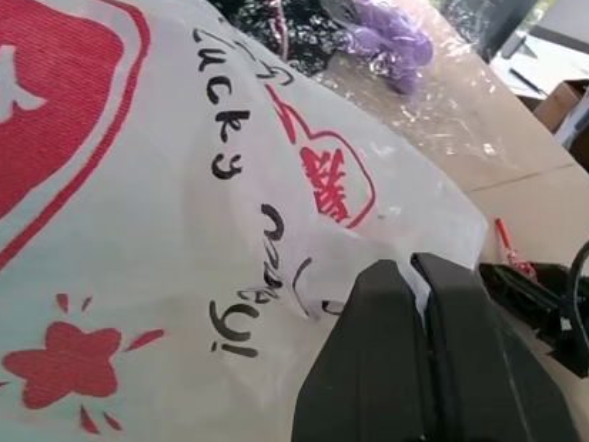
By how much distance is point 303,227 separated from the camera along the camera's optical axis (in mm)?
113

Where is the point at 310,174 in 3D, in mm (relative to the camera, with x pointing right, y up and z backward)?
(4, 10, -118)

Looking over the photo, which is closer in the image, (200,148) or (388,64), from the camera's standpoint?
(200,148)

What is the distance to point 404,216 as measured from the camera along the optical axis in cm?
11.9

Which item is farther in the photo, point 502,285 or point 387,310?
point 502,285

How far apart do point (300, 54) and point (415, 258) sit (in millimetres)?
364

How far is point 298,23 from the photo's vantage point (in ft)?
1.383

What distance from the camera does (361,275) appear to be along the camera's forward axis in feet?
0.283

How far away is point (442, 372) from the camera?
0.064 meters

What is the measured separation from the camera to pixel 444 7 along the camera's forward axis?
0.572 m

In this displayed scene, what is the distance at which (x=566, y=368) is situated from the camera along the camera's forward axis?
1.078ft

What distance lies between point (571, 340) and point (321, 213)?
10.40 inches

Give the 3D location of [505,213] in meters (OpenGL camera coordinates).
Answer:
(0.170, 0.006, -0.439)

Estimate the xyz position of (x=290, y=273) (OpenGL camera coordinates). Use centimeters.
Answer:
(-0.1, -1.0, -11.1)

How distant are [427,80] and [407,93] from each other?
0.050 meters

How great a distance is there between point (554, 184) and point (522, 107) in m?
0.129

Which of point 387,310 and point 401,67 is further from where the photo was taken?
point 401,67

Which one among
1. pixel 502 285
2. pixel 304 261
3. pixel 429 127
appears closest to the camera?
pixel 304 261

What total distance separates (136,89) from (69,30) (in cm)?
1.7

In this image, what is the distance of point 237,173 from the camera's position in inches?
4.60

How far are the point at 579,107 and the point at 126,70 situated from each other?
1462 mm

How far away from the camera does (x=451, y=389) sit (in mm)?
62

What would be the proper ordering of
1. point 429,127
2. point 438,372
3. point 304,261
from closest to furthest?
point 438,372, point 304,261, point 429,127
